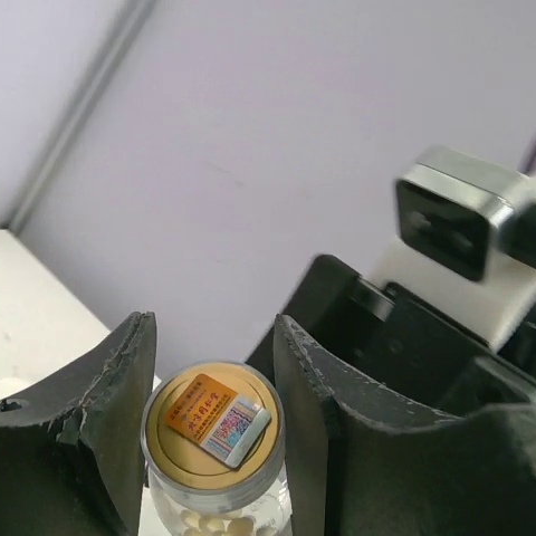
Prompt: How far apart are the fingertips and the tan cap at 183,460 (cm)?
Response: Approx. 4.9 cm.

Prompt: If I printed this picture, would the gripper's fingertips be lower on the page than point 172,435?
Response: No.

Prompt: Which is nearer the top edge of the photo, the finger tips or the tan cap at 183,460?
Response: The finger tips.

